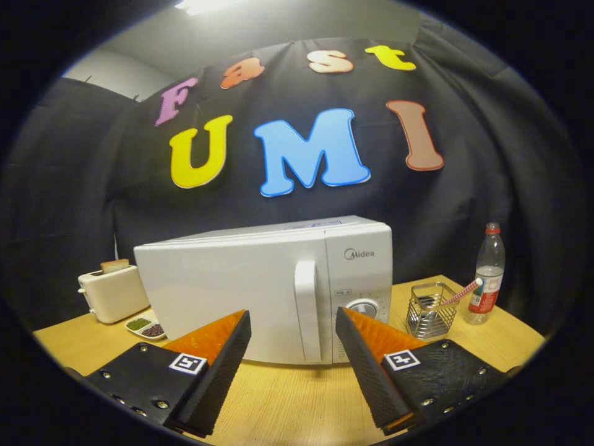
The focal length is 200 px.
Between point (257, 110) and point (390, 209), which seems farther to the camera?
point (257, 110)

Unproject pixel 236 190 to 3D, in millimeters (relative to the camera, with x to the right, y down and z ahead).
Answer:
(-193, -120, 618)

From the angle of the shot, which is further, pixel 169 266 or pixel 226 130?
pixel 226 130

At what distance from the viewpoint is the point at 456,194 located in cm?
48.6

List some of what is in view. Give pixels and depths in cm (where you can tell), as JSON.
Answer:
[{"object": "clear plastic bottle", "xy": [487, 275]}, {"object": "wire mesh holder", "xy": [432, 309]}, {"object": "white toaster", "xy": [113, 292]}, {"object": "wooden table", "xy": [288, 402]}, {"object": "round control knob", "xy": [362, 308], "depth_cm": 19.9}, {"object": "white microwave", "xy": [238, 290], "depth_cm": 22.7}]

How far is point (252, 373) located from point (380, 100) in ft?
2.87

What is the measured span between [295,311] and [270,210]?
416 mm

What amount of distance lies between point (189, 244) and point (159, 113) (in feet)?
3.39

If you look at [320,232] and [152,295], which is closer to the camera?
[320,232]

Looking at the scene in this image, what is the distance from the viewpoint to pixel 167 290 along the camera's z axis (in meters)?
0.24

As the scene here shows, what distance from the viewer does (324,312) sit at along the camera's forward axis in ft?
0.70

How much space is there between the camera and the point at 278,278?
0.716 ft

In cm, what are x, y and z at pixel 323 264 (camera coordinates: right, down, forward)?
(2.8, 5.0, 21.1)

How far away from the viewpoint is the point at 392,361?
0.202ft

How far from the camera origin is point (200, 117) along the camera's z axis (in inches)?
26.11

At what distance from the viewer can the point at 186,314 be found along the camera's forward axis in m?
0.24

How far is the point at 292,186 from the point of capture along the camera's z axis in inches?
22.72

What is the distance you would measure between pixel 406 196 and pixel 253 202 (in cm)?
45.6
